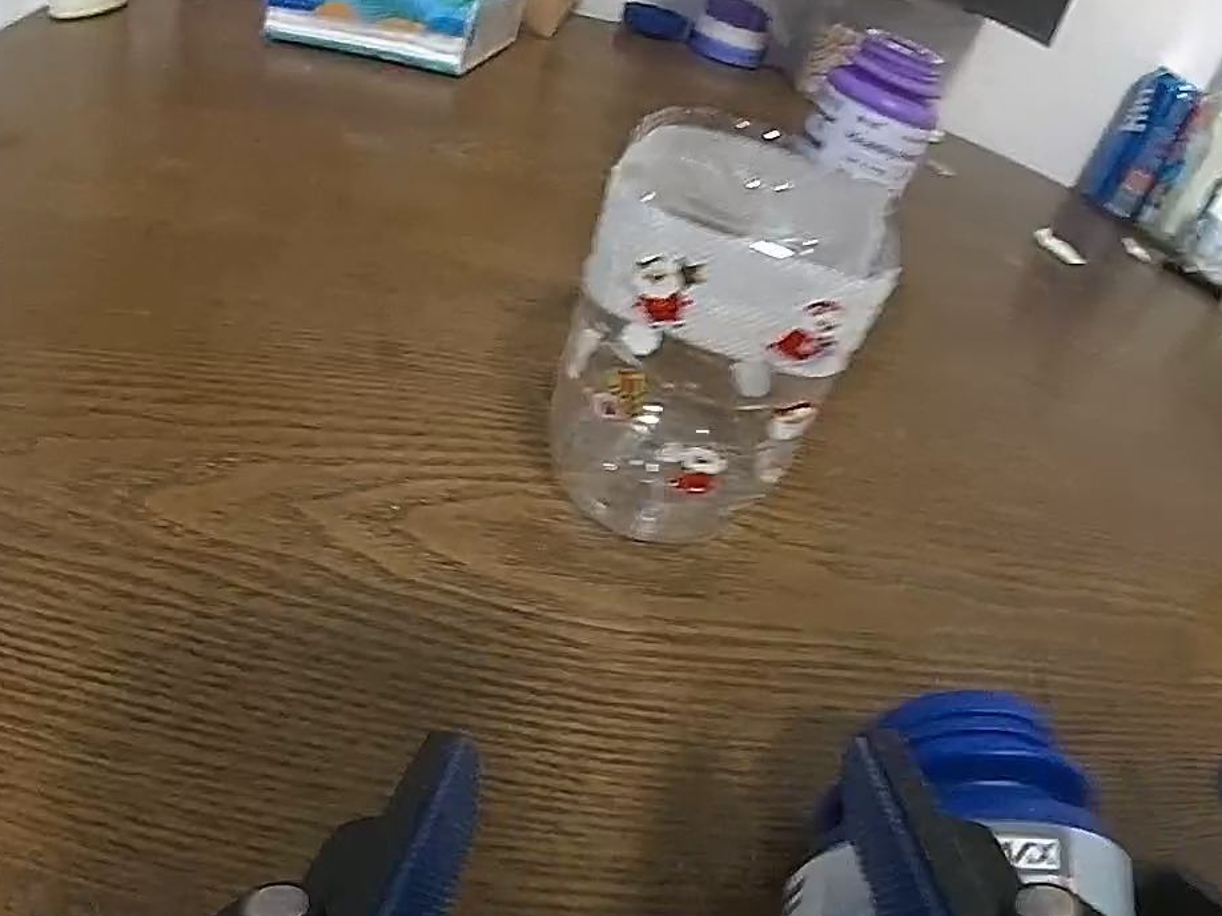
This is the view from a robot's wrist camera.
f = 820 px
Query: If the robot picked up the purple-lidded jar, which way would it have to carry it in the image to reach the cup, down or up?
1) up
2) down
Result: 2
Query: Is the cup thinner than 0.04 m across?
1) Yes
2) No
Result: 2
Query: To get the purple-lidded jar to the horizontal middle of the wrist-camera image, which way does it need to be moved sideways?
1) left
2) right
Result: 1
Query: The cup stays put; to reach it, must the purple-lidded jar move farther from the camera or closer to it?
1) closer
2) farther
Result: 1
